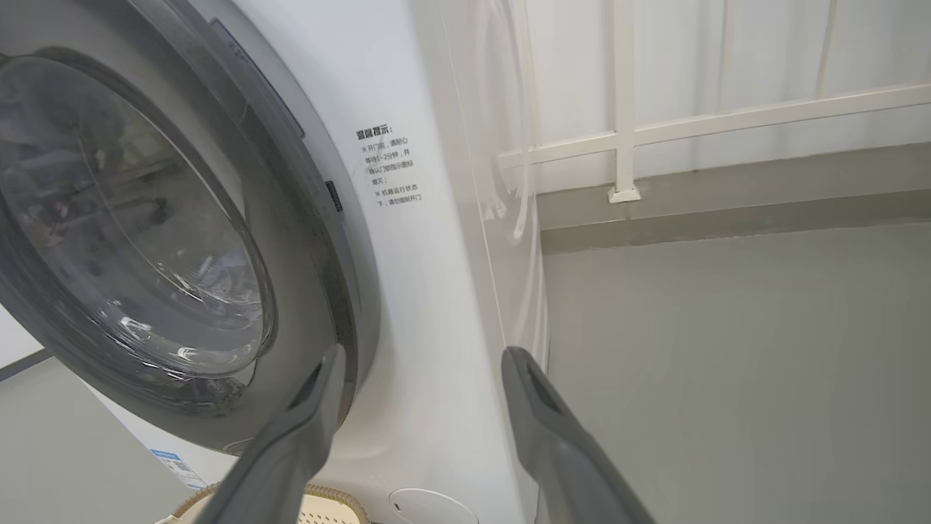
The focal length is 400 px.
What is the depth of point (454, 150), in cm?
22.8
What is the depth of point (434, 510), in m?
0.431
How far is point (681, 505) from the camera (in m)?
0.433
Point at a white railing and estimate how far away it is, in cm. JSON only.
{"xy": [622, 138], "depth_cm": 83.5}
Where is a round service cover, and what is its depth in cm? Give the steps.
Location: (432, 510)
Edge pixels: (391, 503), (478, 521)
Apparent span = √((478 − 391)² + (521 − 503)²) = 89 px
Physical span ≈ 9.9 cm
Depth = focal length × physical span ÷ apparent span = 400 × 9.9 ÷ 89 = 44.5 cm
